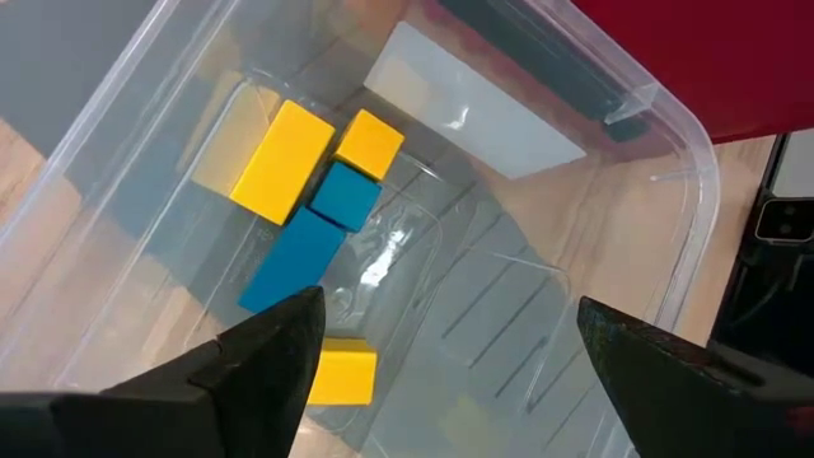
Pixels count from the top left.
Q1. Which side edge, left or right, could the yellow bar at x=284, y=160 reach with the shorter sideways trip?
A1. left

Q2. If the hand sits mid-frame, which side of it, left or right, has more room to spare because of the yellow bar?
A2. right

